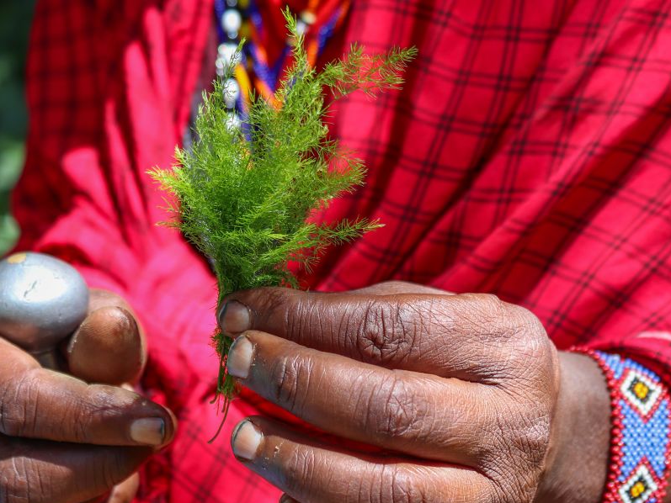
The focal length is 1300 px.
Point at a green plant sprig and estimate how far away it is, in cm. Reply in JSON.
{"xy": [274, 175], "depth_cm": 35.7}
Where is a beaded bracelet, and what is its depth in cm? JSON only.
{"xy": [627, 455], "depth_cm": 40.7}
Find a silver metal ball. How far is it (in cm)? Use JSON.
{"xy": [31, 299], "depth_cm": 39.5}
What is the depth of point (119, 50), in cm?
54.1
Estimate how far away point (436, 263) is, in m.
0.477
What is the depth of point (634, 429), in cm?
40.8
